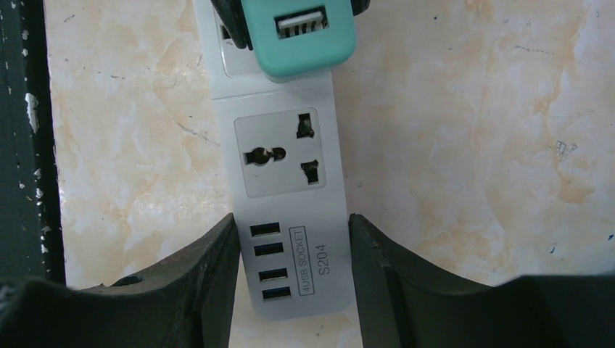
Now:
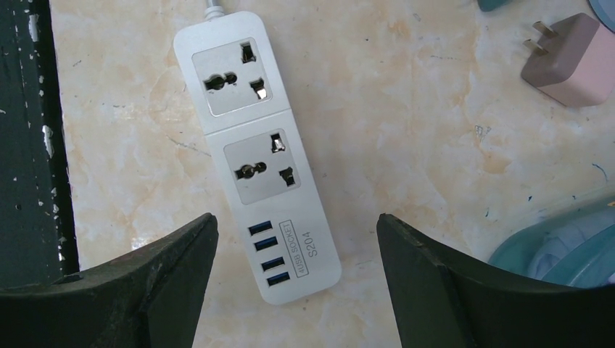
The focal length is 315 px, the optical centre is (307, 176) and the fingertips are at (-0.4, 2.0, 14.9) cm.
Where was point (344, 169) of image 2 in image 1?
[385, 179]
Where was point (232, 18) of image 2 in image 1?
out of view
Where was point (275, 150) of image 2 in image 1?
[300, 134]
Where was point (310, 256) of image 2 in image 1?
[320, 273]
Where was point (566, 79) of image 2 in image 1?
out of view
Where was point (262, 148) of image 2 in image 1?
[285, 130]
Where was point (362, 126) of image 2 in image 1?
[415, 129]
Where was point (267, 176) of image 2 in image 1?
[285, 167]
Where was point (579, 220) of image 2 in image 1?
out of view
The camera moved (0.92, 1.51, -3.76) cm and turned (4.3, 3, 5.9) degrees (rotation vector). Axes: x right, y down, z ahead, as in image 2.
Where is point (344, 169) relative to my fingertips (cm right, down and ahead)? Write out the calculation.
Same point in image 1: (385, 179)
Lens distortion: small
With the camera's turn undone = (385, 179) rotated by (-4.3, -3, -5.9) degrees = (369, 195)
Disparity in y = 195 - 169 = 26 px
Pixels from centre = 195 - 176 = 19 px
Depth = (focal length × move down - pixels from centre × move ahead) / disparity = (315 × 1.51 - 19 × (-3.76)) / 26 = (475.65 - (-71.44)) / 26 = 547.09 / 26 = 21.0 cm
Right of the camera = (x - centre x) × depth / focal length = (344 - 307) × 21.0 / 315 = 2.5 cm
Down from the camera = (y - centre y) × depth / focal length = (169 - 176) × 21.0 / 315 = -0.5 cm
From the fingertips = (right, down, depth) - fingertips = (2.5, -0.5, 21.0) - (-0.4, 2.0, 14.9) = (2.9, -2.5, 6.1) cm
Between the fingers? no
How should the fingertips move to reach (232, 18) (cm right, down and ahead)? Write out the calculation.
Same point in image 1: out of view, so can't triangulate
Depth by eye ≈ 16.0 cm
Right of the camera = (x - centre x) × depth / focal length = (232 - 307) × 16.0 / 315 = -3.8 cm
Down from the camera = (y - centre y) × depth / focal length = (18 - 176) × 16.0 / 315 = -8.0 cm
From the fingertips = (right, down, depth) - fingertips = (-3.8, -8.0, 16.0) - (-0.4, 2.0, 14.9) = (-3.4, -10.0, 1.1) cm
Between the fingers? no
